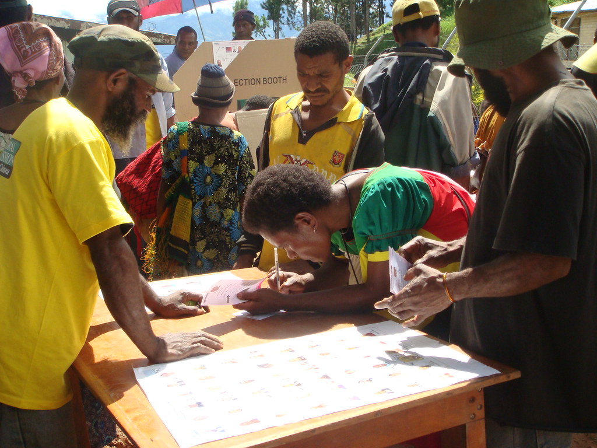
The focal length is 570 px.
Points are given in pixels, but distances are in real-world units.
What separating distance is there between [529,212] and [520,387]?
51 centimetres

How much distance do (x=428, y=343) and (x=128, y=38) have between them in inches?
53.9

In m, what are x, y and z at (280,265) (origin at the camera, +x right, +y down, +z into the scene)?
(-0.09, 0.21, 2.88)

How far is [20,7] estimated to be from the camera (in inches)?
128

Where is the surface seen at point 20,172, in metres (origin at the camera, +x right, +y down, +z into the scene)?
(-0.77, -0.14, 1.57)

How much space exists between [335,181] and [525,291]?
1492 mm

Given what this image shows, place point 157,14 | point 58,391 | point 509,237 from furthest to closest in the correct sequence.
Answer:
point 157,14 → point 58,391 → point 509,237

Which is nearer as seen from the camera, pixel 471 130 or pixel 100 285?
pixel 100 285

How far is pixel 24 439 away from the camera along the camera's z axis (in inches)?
64.0

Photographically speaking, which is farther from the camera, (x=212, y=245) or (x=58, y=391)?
(x=212, y=245)

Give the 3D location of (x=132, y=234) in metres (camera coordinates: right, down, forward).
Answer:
(-1.15, 0.07, 3.91)

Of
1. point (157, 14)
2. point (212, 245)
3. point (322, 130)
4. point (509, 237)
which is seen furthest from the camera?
point (157, 14)

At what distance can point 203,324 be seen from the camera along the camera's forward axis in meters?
2.15

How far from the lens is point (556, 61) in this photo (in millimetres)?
1494

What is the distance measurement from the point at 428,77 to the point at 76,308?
2.54 meters

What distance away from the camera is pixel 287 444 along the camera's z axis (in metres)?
1.32

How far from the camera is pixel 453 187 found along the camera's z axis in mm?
2197

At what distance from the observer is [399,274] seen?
1743mm

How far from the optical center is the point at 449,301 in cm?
154

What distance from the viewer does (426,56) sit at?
3.47 m

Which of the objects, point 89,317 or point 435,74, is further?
point 435,74

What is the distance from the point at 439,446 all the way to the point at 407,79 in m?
2.31

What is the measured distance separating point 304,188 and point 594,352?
1.10 metres
